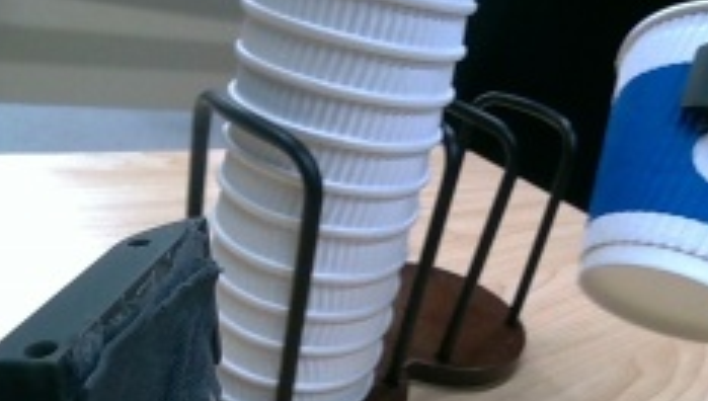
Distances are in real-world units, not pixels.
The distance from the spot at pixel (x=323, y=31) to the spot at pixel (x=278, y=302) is 9.5 centimetres.
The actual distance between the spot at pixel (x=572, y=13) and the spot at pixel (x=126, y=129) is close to 132.7 centimetres.
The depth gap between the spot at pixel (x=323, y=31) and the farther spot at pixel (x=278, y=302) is 3.4 centimetres.
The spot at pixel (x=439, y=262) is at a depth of 44.8 centimetres.
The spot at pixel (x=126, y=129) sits 203.1 centimetres from the camera.
